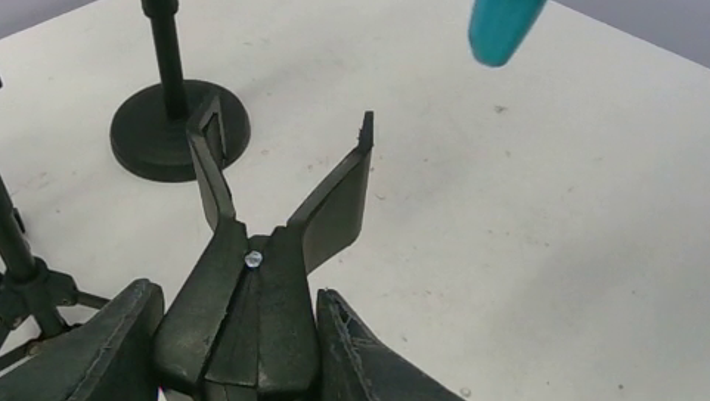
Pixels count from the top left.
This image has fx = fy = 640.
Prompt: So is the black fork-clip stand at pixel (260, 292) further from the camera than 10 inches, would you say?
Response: nope

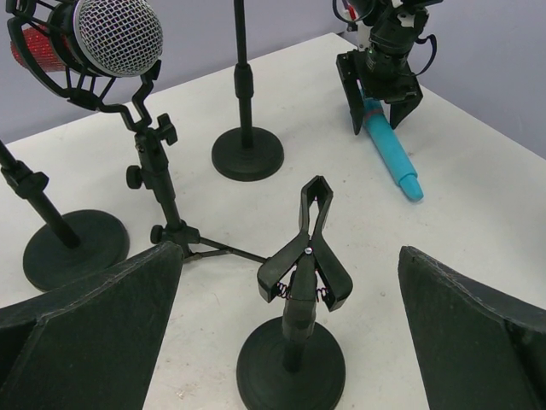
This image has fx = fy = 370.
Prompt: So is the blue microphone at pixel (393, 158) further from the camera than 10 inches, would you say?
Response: yep

